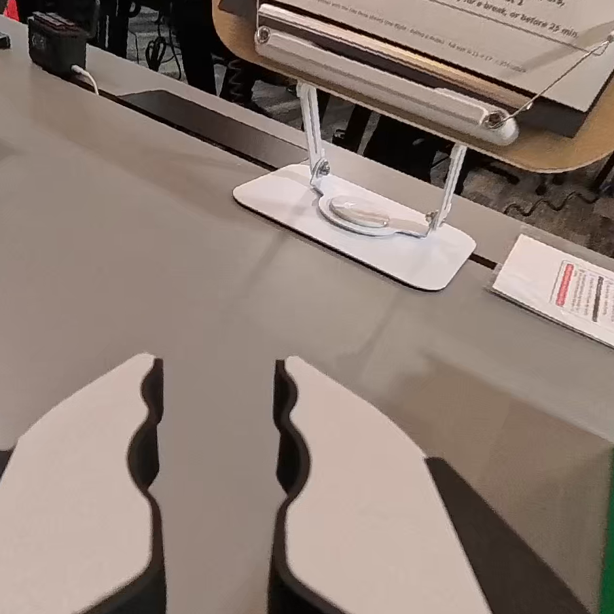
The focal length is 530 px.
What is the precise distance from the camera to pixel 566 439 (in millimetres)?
371

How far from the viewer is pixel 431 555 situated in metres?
0.075

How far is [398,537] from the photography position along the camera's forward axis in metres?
0.078

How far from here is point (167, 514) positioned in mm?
227

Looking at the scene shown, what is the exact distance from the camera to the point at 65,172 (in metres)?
0.488

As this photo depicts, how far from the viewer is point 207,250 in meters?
0.443
